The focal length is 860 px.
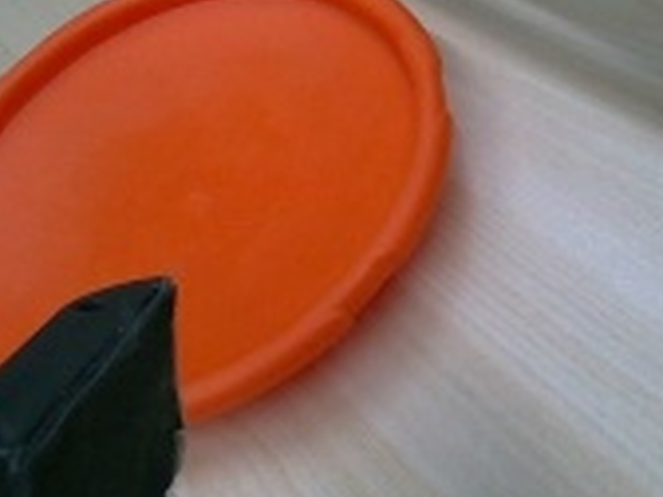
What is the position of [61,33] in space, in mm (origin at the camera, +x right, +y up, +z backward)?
(-83, 66, -273)

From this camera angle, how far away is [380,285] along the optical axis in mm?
191

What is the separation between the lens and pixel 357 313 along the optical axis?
204 mm

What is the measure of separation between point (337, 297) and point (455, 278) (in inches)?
1.23

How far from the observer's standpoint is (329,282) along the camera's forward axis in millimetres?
204

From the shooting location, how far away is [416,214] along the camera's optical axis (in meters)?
0.195

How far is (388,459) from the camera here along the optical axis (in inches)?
7.13

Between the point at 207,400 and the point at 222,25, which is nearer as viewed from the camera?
the point at 207,400

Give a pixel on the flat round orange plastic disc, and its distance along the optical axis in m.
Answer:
[195,175], 0.243 m

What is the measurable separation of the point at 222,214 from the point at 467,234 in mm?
67

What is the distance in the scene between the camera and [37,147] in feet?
0.860

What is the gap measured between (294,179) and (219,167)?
0.083 ft

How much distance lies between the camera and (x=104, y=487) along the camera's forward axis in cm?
7.8

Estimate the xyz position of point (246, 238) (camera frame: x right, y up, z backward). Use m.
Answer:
(-0.021, 0.002, -0.224)

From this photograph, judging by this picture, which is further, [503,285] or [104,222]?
[104,222]

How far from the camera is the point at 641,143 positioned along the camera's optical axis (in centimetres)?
20.1

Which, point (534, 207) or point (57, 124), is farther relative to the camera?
point (57, 124)

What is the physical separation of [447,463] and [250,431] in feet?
0.157
